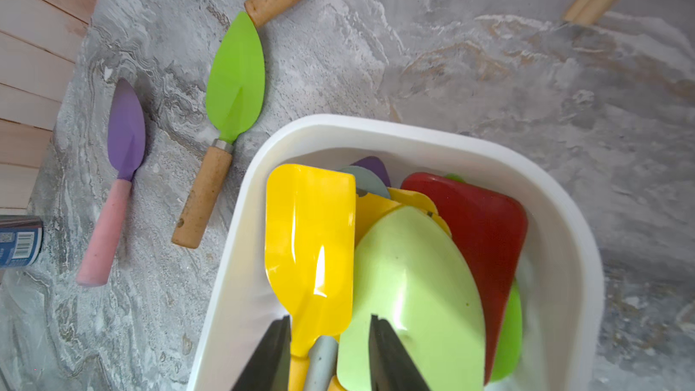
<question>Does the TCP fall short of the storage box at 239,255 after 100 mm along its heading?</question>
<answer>no</answer>
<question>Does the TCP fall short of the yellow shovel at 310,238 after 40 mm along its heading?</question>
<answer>yes</answer>
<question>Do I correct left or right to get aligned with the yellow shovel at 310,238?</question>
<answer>The yellow shovel at 310,238? left.</answer>
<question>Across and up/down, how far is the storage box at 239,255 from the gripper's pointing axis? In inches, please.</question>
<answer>It's 2 in left and 1 in down.</answer>
